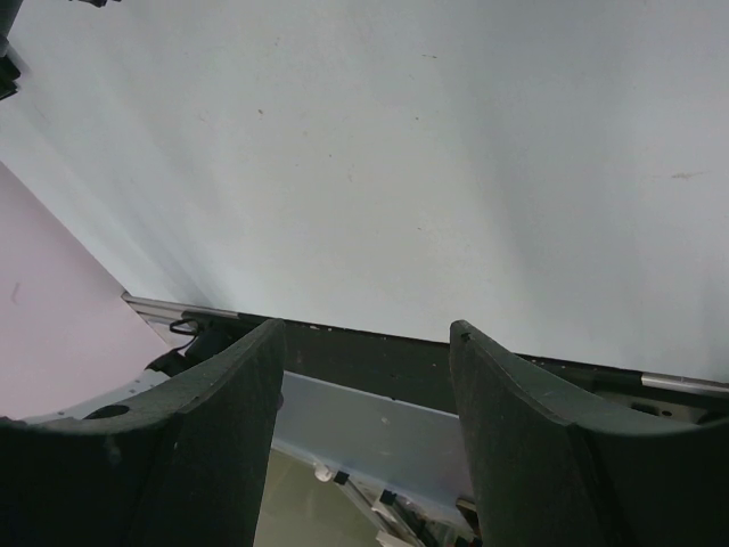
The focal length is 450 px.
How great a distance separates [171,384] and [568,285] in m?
0.27

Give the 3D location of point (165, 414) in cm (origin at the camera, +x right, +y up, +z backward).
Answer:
(-3.4, -2.3, -7.3)

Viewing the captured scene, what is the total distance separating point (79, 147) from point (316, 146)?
0.35m

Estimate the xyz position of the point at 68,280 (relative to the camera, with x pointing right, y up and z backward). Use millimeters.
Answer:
(-530, -8, -777)

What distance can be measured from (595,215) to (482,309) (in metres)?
0.13

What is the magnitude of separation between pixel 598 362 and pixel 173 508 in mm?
342

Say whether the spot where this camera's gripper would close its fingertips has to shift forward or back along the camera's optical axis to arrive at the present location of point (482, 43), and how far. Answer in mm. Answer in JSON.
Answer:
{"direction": "forward", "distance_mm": 70}

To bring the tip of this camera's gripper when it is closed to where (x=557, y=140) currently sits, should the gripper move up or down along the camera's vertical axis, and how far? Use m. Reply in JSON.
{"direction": "up", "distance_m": 0.089}

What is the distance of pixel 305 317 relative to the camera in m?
0.53

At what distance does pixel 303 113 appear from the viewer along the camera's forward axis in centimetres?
30.7

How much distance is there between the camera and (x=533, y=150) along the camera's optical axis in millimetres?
245

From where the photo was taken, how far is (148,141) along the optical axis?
426 millimetres

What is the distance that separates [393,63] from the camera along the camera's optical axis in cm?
24.9

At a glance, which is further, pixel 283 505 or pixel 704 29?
pixel 283 505

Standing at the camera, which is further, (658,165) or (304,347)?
(304,347)

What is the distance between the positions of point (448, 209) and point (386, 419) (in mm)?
401

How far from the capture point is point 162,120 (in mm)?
392

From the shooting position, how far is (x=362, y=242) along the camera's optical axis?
37.5 cm

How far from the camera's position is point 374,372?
53.2 centimetres

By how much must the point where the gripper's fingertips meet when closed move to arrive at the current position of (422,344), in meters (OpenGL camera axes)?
(0.053, -0.051, -0.291)

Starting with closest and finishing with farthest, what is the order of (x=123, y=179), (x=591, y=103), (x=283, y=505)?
1. (x=591, y=103)
2. (x=123, y=179)
3. (x=283, y=505)

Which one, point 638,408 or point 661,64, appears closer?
point 661,64

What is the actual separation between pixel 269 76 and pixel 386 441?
0.56 meters

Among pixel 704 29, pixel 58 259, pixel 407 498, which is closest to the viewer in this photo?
pixel 704 29

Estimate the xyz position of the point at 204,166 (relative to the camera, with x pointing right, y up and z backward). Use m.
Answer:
(-0.153, 0.101, -0.410)

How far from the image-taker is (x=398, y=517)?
0.93 metres

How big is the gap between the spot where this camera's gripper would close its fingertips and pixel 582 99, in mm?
161
